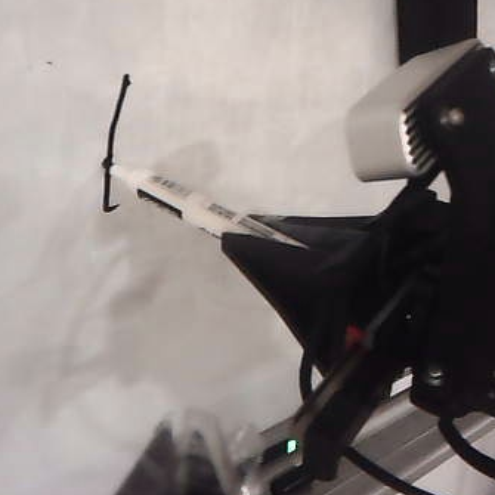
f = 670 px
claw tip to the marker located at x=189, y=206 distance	8.7 in
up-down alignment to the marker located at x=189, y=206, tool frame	down by 3.2 in
